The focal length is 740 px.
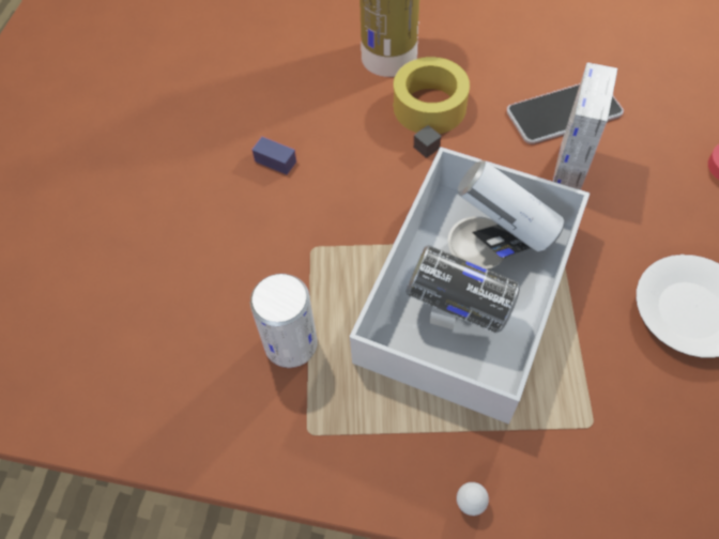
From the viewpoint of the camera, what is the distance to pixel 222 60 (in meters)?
1.177

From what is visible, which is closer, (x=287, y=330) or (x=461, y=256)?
(x=287, y=330)

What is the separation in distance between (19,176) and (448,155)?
617 mm

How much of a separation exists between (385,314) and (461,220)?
0.542 ft

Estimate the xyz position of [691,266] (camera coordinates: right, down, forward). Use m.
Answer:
(0.427, -0.003, 0.943)

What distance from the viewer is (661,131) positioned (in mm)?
1078

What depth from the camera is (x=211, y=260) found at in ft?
3.235

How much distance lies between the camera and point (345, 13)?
48.25 inches

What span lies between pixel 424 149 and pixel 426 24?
279 millimetres

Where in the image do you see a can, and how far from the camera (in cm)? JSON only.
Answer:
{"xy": [510, 205], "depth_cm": 89.6}

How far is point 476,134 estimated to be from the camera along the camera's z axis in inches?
42.70

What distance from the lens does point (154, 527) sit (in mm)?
1460

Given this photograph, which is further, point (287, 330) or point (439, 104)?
point (439, 104)

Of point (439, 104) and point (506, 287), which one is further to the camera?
point (439, 104)

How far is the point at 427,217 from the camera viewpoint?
1006mm

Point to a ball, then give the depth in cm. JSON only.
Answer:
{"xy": [472, 498], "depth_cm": 78.4}

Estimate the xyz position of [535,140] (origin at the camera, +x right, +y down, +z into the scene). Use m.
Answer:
(0.256, -0.187, 1.066)

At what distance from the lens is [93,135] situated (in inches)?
43.49

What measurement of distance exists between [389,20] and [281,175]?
10.68 inches
